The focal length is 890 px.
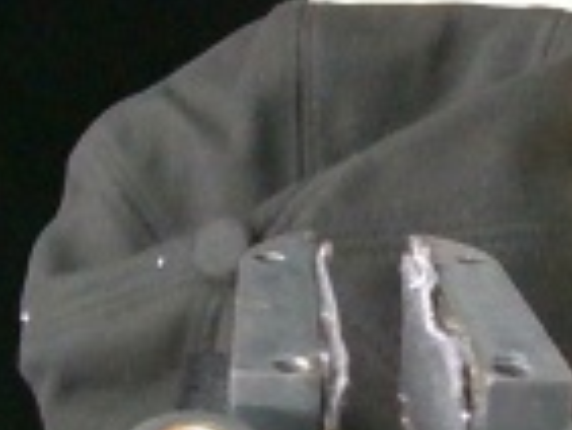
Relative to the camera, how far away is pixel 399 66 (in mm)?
284

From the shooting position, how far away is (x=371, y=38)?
28.9cm

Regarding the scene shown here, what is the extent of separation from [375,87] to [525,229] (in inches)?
3.02

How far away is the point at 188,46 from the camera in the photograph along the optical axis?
144.6cm

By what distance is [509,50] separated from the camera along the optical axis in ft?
0.909

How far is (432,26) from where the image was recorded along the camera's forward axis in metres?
0.291

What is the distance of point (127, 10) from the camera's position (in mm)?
1375

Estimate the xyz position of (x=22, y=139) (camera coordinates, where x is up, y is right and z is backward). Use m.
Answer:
(0.108, -0.383, -1.283)

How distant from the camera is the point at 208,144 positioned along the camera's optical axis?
0.922ft

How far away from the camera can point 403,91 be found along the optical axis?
0.281 meters

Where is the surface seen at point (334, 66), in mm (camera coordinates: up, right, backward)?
(47, 15, -285)

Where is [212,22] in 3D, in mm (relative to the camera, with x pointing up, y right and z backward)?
(318, -121, -1474)

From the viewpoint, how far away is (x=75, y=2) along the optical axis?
1.321 metres
